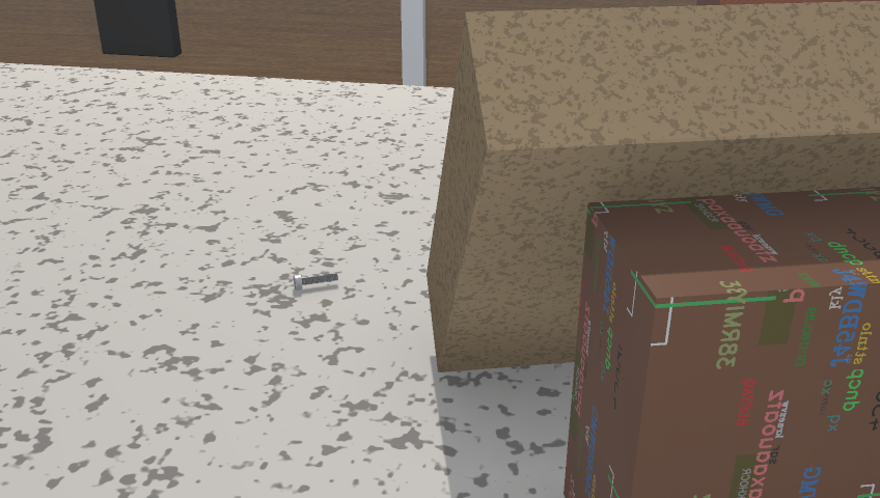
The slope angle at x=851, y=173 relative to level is 55 deg.
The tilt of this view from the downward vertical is 63 deg.
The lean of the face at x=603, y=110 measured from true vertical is 55 deg.
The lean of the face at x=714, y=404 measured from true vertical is 0 deg.
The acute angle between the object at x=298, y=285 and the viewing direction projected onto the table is 72 deg.
